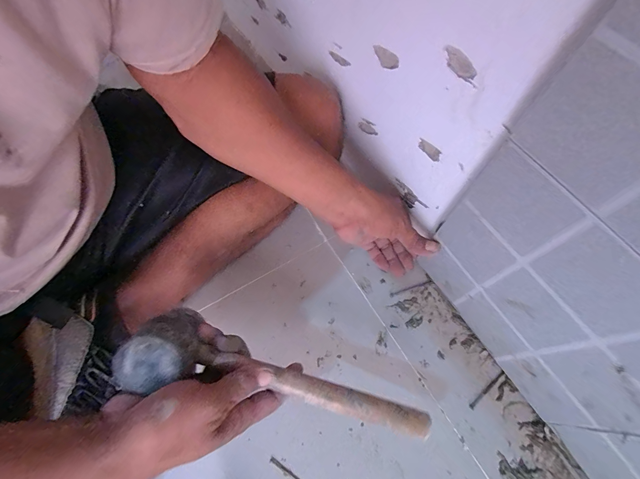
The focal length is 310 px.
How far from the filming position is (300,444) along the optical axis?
37.3 cm

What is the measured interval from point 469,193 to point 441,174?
53mm

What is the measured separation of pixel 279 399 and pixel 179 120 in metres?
0.312

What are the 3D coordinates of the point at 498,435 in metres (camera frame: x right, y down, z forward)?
(0.216, 0.238, 0.376)

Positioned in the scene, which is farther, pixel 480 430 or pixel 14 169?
pixel 480 430

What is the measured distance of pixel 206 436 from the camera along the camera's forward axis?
0.234 metres

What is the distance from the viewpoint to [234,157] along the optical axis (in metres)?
0.353

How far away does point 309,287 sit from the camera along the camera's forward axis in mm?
461

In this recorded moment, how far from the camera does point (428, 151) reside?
358 mm

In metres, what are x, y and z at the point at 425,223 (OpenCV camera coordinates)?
(0.146, -0.022, 0.430)

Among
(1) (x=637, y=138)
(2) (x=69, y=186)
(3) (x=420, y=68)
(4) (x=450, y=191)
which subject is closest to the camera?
(1) (x=637, y=138)

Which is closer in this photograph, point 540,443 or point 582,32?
point 582,32

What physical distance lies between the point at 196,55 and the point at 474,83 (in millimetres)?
254

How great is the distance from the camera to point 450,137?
31.9 centimetres

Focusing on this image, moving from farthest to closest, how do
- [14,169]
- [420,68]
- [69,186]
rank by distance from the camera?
[420,68]
[69,186]
[14,169]

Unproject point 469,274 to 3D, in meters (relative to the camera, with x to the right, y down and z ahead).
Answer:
(0.179, 0.041, 0.370)

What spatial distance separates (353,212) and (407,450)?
293 millimetres

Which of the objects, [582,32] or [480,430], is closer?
[582,32]

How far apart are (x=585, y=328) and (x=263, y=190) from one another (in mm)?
352

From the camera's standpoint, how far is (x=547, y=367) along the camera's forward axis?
1.073 ft

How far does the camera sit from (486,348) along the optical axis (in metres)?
0.413

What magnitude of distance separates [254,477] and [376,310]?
248 millimetres

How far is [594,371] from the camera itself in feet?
0.906
